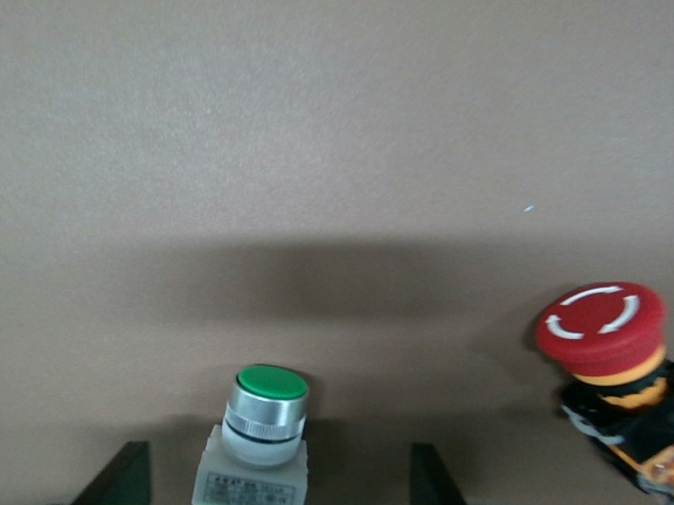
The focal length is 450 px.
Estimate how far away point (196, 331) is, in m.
0.168
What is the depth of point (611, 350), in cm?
14.4
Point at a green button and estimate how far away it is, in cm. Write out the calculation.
Location: (271, 382)
Endpoints: (238, 376), (306, 388)
Span in the image = √((306 - 238)² + (388 - 376)²) = 69 px
Physical span ≈ 2.5 cm
Distance = focal length · physical span / span in the image = 450 · 2.5 / 69 = 16.3 cm
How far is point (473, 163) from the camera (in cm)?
16.0
